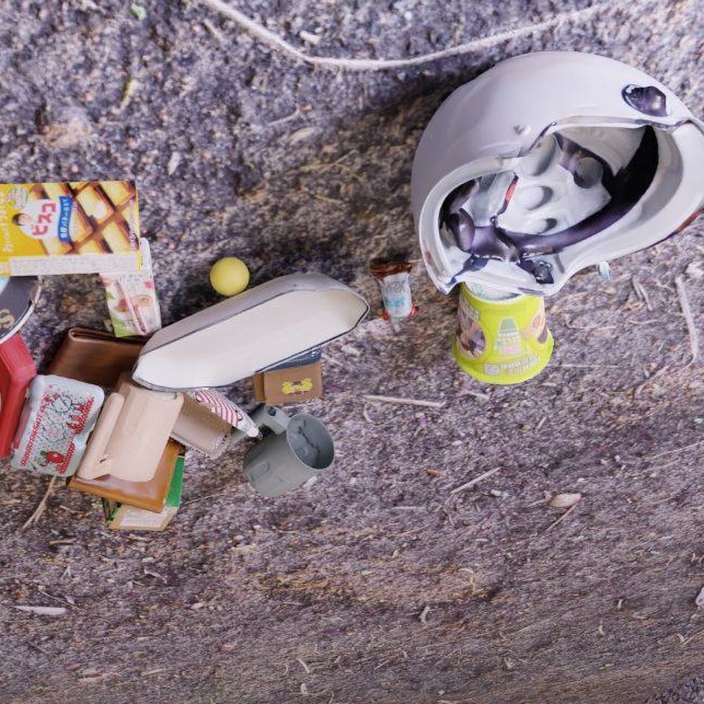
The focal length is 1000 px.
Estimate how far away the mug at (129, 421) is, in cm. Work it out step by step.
Edges: (128, 374), (87, 479)
True span ≈ 12.9 cm
Apparent span = √((128 − 87)² + (479 − 374)²) = 113 px
Distance = focal length × true span / apparent span = 1000 × 12.9 / 113 = 114.2 cm
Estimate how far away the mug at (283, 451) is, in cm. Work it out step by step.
Edges: (244, 453), (334, 453)
True span ≈ 12.1 cm
Apparent span = 334 − 244 = 90 px
Distance = focal length × true span / apparent span = 1000 × 12.1 / 90 = 134.4 cm
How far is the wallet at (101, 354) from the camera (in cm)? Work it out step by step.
Edges: (45, 373), (146, 338)
True span ≈ 12.4 cm
Apparent span = √((146 − 45)² + (373 − 338)²) = 107 px
Distance = focal length × true span / apparent span = 1000 × 12.4 / 107 = 115.9 cm
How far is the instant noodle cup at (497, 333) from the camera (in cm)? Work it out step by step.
Edges: (452, 340), (554, 340)
True span ≈ 11.1 cm
Apparent span = 554 − 452 = 102 px
Distance = focal length × true span / apparent span = 1000 × 11.1 / 102 = 108.8 cm
